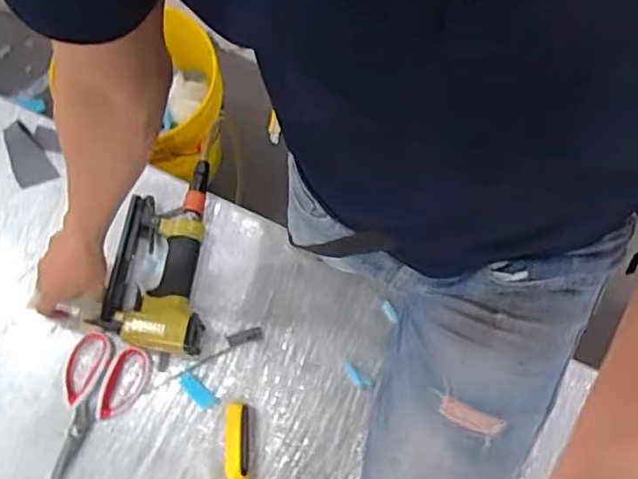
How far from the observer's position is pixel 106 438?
28.65 inches

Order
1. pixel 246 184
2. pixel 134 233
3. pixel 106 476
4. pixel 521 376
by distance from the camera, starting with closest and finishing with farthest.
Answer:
1. pixel 521 376
2. pixel 106 476
3. pixel 134 233
4. pixel 246 184

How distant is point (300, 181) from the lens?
607mm

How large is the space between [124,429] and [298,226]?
33.0cm

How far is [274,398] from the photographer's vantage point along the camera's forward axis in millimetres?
750

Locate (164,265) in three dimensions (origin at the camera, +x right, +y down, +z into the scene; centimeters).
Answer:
(-20.7, 3.6, 80.4)

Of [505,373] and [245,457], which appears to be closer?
[505,373]

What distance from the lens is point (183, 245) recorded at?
79.9cm

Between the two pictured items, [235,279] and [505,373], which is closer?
[505,373]

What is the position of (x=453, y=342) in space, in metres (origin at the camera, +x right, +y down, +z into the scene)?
(0.125, 0.096, 0.563)

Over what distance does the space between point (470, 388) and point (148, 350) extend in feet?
1.36

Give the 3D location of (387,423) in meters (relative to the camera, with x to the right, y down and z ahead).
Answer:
(0.071, 0.190, 0.621)

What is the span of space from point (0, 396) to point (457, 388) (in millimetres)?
553

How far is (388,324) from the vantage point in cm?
79.2

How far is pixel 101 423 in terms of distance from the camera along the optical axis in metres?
0.73

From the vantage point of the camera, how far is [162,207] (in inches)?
32.65

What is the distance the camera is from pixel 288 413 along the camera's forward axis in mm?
746

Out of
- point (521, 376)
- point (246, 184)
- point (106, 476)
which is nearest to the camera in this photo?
point (521, 376)

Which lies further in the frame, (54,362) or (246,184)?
(246,184)

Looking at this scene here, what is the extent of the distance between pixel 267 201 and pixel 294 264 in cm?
78.9

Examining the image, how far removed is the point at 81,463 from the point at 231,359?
0.22 metres

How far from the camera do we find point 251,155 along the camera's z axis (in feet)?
5.15

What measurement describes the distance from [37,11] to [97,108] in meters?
0.11
